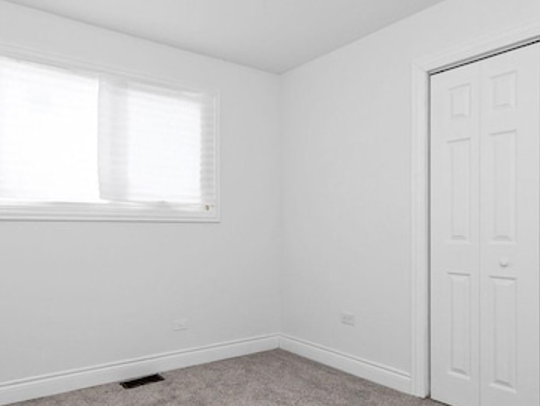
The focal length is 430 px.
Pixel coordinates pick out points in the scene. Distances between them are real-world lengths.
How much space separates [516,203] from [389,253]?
2.95 ft

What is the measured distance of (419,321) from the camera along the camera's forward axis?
9.99 ft

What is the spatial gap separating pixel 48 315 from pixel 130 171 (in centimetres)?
122

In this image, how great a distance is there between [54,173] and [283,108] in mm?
2262

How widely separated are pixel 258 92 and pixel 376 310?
227 centimetres

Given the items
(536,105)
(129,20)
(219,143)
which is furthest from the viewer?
(219,143)

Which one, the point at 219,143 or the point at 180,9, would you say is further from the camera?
the point at 219,143

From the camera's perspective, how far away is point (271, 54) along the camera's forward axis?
385cm

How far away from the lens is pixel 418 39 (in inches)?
125

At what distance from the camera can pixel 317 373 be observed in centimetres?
342

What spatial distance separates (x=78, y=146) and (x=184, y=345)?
1.82 m

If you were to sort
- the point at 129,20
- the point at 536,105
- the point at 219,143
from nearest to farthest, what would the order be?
1. the point at 536,105
2. the point at 129,20
3. the point at 219,143

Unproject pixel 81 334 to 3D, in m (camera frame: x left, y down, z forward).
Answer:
(1.38, 0.96, 2.98)

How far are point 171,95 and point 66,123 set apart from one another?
92cm

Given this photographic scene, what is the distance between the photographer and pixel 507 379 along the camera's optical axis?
2636mm

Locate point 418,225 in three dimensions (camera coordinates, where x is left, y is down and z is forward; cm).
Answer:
(-101, 16, 308)

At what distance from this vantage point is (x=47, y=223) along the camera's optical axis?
2.88 m

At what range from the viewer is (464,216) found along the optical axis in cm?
292

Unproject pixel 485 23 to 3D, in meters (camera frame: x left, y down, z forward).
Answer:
(-1.30, -1.09, 2.83)

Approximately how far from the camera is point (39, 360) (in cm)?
279

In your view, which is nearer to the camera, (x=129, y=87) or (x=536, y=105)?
(x=536, y=105)

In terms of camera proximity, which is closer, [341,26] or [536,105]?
[536,105]

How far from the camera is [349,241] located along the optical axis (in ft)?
11.7
